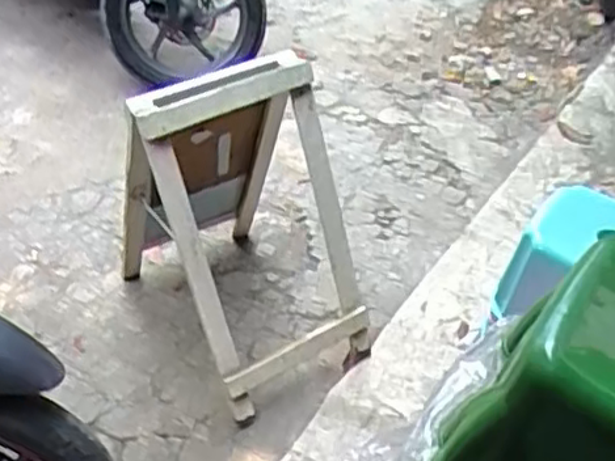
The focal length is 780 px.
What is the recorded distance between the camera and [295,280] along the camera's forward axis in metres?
1.78

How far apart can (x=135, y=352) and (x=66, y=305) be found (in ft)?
0.68

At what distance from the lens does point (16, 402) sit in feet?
3.39

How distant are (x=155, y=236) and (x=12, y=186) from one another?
1.606 feet

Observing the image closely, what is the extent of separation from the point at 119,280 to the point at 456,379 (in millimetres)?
1258

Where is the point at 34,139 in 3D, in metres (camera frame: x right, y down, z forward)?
(-0.719, -0.241, 2.091)

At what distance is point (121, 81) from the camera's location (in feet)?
6.93

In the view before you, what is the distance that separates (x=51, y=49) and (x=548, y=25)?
141.6cm

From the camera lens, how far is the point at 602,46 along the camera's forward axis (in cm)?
232.8

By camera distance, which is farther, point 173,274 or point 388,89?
point 388,89

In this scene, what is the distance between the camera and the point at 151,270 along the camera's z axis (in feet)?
5.71

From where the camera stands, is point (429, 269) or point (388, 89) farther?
point (388, 89)

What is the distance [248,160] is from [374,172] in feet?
1.62

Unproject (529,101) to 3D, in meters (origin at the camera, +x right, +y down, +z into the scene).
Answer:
(0.618, -0.360, 2.163)

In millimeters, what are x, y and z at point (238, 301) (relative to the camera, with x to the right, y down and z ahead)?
(-150, 154, 1695)

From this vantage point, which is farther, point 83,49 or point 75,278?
point 83,49

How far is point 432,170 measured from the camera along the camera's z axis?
2001 mm

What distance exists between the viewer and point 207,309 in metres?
1.42

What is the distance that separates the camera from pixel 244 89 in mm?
1288

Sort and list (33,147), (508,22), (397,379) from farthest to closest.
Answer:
(508,22), (33,147), (397,379)

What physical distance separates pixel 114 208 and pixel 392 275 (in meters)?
0.67

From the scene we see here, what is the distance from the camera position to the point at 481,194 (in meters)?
1.89

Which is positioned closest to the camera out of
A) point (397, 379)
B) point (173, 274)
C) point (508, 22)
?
point (397, 379)
